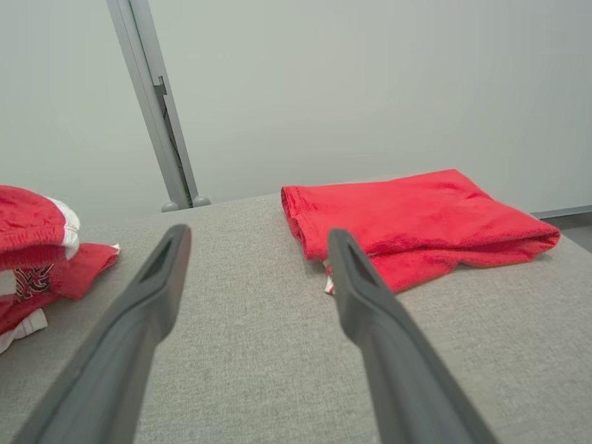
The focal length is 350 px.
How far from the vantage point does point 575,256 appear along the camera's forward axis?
0.314m

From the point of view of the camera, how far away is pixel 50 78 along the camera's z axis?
0.575 m

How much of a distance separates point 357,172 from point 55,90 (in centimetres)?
61.1

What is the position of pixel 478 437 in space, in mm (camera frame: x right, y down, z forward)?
(29, 34, 57)

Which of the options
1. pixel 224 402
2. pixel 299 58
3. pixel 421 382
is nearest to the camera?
pixel 421 382

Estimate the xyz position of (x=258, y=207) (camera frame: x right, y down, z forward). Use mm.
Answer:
(-48, -19, 433)

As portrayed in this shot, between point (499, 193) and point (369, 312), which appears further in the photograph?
point (499, 193)

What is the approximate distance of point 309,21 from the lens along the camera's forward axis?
602mm

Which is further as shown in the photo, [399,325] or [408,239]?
[408,239]

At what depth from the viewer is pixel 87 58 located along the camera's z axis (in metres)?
0.571

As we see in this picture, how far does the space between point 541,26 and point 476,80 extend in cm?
13.9

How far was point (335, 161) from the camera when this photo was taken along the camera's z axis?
74.5 centimetres

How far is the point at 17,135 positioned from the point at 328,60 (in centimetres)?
61.3

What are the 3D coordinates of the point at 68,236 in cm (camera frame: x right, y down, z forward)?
(-15.6, 1.0, 22.3)

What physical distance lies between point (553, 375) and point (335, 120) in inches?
22.42

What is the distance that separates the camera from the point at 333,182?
769 millimetres

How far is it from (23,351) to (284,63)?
58.0cm

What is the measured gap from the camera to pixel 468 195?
37.1 cm

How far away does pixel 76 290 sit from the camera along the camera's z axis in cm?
29.2

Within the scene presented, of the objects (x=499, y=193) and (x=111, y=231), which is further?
(x=499, y=193)

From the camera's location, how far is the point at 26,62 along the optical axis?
0.556 meters

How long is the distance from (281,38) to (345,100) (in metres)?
0.169

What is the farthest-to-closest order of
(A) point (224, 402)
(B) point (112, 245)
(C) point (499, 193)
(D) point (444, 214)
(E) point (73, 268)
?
(C) point (499, 193)
(B) point (112, 245)
(D) point (444, 214)
(E) point (73, 268)
(A) point (224, 402)
